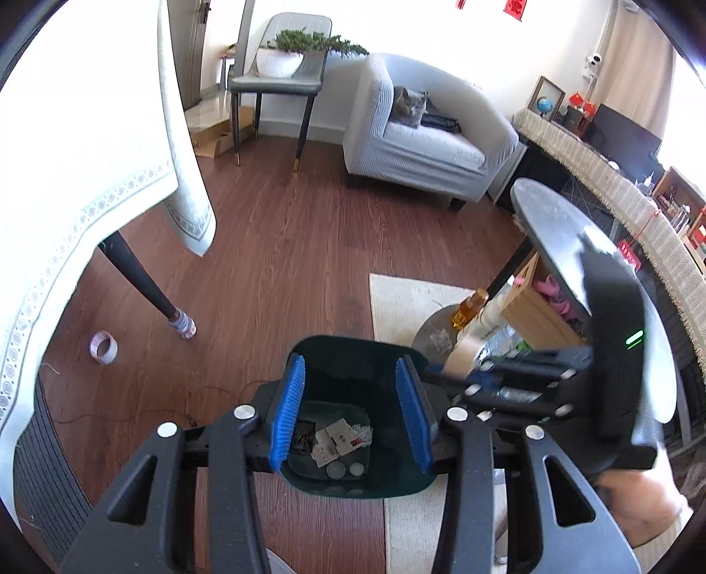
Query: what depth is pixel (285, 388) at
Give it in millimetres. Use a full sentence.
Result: Pixel (285, 388) appears at a camera distance of 94 millimetres.
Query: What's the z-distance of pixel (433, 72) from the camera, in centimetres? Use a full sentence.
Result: Pixel (433, 72) sits 107.8 centimetres from the camera.
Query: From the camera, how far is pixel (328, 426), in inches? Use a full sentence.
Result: From the lens, pixel (328, 426) is about 21.4 inches away.
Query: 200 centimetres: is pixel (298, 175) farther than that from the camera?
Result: No.
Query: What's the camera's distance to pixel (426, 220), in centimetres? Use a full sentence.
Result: From the viewpoint of this photo, pixel (426, 220) is 117.0 centimetres away.
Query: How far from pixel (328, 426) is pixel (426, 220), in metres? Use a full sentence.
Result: The straight-line distance between pixel (426, 220) and pixel (328, 426) is 0.965 metres.
